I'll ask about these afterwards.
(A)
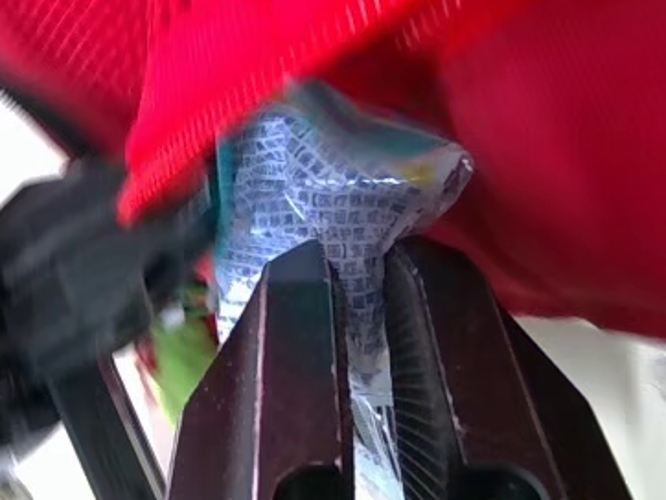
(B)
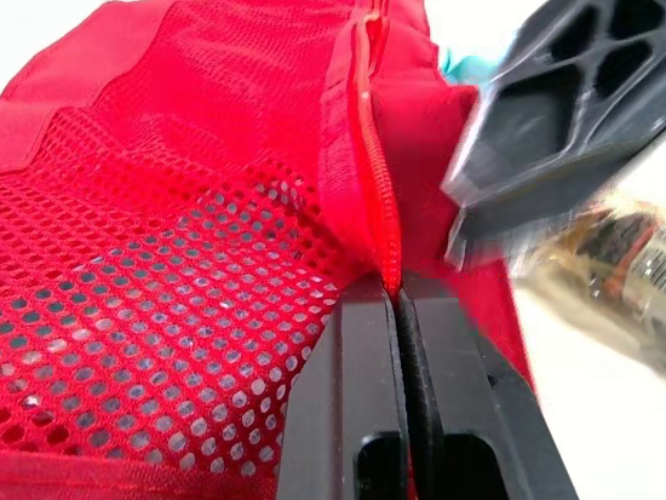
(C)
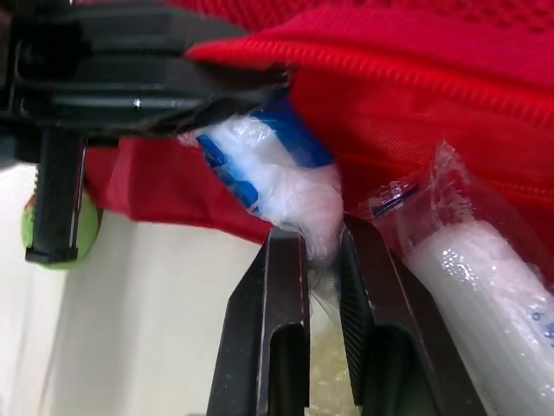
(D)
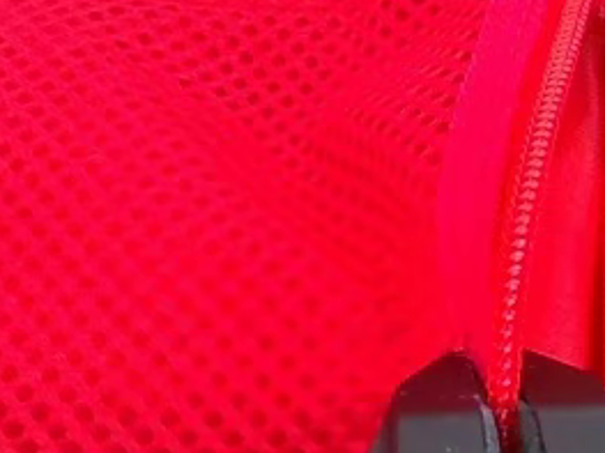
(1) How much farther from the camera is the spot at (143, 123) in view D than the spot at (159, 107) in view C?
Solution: 2.7 inches
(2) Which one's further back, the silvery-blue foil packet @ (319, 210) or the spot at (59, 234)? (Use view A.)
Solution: the spot at (59, 234)
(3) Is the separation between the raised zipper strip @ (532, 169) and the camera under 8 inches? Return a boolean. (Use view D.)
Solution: true
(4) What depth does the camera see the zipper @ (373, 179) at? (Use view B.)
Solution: 3.7 inches
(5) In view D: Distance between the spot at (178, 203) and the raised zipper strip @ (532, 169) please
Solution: 2.1 inches
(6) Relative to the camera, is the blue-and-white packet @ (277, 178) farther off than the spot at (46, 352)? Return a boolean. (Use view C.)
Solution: false
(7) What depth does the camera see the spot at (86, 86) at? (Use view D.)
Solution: 6.0 inches
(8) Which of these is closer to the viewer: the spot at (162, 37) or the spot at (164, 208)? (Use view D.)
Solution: the spot at (164, 208)
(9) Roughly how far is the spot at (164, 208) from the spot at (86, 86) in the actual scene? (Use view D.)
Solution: 1.2 inches
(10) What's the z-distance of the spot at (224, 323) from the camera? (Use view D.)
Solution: 4.7 inches
